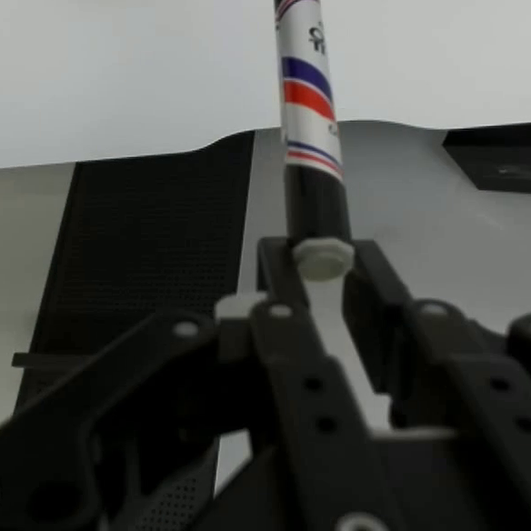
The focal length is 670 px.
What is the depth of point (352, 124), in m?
1.00
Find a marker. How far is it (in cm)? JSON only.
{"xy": [318, 236], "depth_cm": 16.0}
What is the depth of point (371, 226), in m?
0.94
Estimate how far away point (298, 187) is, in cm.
16.9
